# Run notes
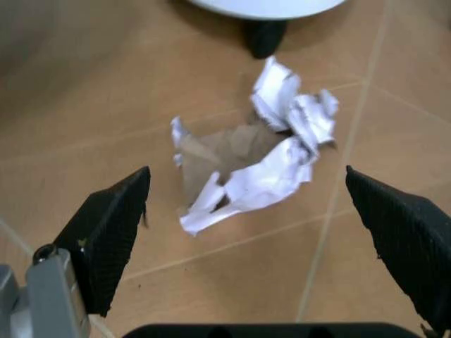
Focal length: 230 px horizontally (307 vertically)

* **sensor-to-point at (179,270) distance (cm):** 25.3
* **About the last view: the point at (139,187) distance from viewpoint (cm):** 9.9
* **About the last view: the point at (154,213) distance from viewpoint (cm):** 27.8
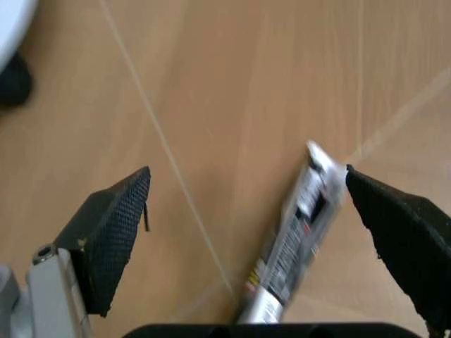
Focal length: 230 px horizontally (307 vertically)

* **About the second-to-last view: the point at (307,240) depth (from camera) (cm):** 27.0
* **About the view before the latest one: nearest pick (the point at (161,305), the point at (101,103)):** point at (161,305)
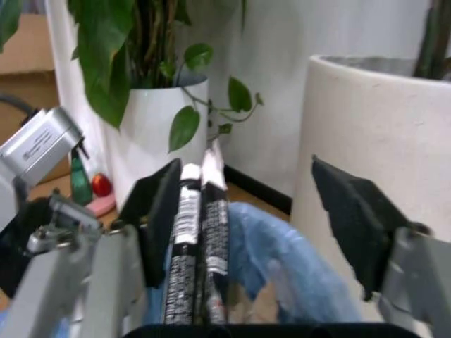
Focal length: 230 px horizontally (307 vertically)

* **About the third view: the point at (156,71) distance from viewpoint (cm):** 70.0
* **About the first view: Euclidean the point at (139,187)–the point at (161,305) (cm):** 17.4
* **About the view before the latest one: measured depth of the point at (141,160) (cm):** 31.2
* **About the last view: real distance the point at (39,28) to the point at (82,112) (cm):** 29.0
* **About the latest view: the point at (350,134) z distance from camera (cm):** 25.4
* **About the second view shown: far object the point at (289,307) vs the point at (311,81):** point at (311,81)
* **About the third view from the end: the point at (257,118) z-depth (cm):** 33.8
